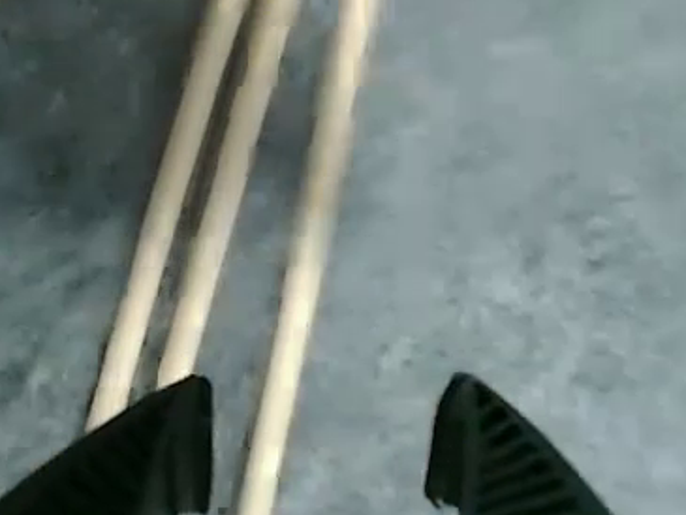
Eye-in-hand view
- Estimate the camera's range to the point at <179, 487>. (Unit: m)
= 0.116
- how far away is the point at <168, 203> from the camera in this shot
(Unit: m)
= 0.161
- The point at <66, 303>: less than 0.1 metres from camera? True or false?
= False.
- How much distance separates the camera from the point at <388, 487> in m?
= 0.172
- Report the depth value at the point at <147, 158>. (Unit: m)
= 0.161
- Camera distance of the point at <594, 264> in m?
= 0.182
